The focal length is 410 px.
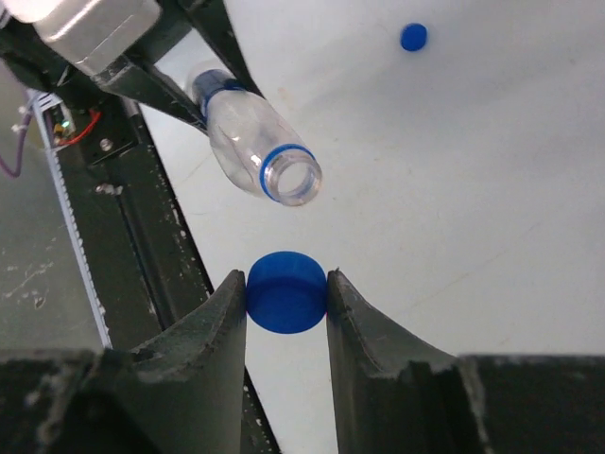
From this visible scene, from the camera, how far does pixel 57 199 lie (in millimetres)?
486

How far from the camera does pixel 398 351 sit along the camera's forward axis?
0.246 feet

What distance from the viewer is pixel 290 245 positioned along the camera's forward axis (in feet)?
1.421

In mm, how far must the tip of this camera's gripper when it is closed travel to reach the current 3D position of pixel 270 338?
279

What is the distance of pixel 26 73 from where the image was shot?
16.00 inches

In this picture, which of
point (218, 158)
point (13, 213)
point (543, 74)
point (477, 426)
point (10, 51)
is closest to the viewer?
point (477, 426)

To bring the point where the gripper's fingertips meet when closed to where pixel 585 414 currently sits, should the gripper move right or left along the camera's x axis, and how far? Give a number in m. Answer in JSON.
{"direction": "right", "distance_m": 0.027}

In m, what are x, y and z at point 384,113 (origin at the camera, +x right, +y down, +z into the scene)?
(0.091, -0.126, 0.457)

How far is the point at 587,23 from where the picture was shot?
17.80 inches

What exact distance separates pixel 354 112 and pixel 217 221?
198 mm

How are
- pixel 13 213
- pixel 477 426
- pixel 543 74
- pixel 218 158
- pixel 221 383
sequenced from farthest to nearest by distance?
pixel 13 213 → pixel 543 74 → pixel 218 158 → pixel 221 383 → pixel 477 426

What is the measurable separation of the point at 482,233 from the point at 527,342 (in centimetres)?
10.8

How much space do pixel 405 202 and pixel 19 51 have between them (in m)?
0.411

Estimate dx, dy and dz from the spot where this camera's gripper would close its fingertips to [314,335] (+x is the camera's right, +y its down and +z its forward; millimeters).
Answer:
(17, 90, 257)

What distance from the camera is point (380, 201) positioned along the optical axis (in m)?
0.431

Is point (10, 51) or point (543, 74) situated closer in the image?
point (10, 51)

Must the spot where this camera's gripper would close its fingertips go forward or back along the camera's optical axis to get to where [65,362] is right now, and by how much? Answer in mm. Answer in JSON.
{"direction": "back", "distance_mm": 116}

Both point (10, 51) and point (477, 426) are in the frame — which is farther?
point (10, 51)

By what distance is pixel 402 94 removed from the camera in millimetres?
460

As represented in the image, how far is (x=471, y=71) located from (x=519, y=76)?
5.0 cm

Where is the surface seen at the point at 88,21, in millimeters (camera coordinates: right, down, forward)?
(-81, -77, 149)

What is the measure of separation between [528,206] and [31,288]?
54.9cm

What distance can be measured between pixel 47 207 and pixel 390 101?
0.428 m

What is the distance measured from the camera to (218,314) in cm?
9.9

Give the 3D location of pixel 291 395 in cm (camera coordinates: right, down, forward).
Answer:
(-1.1, 16.4, 39.4)

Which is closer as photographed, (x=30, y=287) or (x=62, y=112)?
(x=30, y=287)

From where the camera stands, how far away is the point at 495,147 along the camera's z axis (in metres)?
0.429
